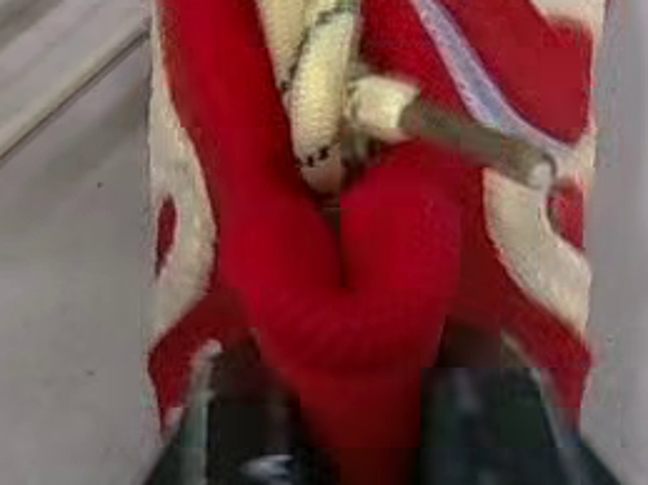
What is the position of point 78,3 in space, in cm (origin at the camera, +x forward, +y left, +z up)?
(18.5, 4.7, 4.6)

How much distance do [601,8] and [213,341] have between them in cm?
8.6

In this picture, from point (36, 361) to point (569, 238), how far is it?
0.249 ft

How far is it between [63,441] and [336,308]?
72 millimetres

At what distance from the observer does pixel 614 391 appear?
135mm

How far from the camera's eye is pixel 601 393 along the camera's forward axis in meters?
0.134

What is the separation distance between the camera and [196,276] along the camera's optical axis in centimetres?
9.5

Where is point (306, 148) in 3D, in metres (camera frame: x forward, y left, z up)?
(0.086, 0.002, 0.008)

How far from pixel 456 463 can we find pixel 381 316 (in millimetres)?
12

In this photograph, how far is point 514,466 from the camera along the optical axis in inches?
2.69

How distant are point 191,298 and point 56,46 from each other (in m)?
0.100

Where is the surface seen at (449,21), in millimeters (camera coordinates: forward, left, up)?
(100, -12, 22)

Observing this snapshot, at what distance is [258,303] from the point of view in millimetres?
76

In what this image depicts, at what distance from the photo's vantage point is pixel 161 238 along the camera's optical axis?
10.7 centimetres

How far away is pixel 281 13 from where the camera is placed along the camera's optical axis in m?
0.090

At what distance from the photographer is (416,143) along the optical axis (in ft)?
0.289

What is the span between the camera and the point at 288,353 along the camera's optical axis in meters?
0.073
